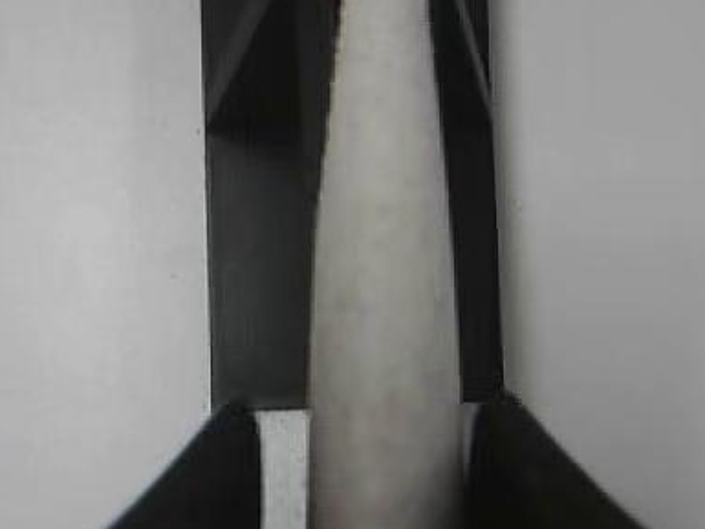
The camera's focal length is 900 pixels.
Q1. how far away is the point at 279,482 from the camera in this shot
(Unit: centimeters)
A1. 24.2 cm

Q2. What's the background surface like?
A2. It is a plain, pale grey surface.

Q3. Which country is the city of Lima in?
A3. Peru

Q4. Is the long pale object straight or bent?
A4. Straight, widening toward the bottom

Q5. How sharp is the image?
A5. Rather soft and blurry

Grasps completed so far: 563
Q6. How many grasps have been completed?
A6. 563 grasps have been completed so far.

